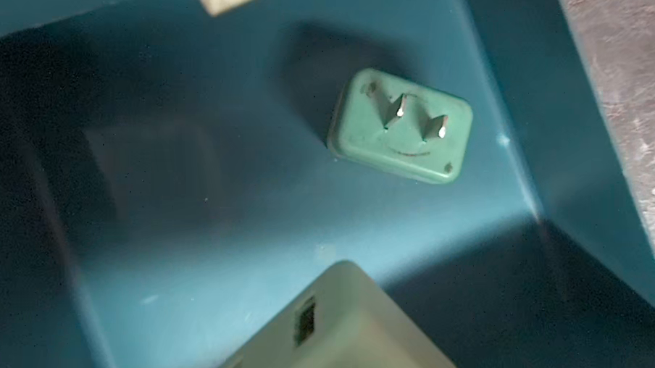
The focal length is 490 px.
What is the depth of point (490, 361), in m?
0.185
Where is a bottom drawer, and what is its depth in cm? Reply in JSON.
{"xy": [139, 199], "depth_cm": 18.4}
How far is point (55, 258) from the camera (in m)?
0.174
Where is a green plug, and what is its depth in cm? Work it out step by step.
Position in the image: (400, 127)
Edge pixels: (337, 106), (466, 148)
Size in pixels = √((466 - 337)² + (148 - 106)²) = 136 px
Actual size ≈ 4.3 cm
Distance from the camera = focal length × actual size / size in pixels = 490 × 4.3 / 136 = 15.5 cm
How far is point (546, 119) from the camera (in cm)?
17.8
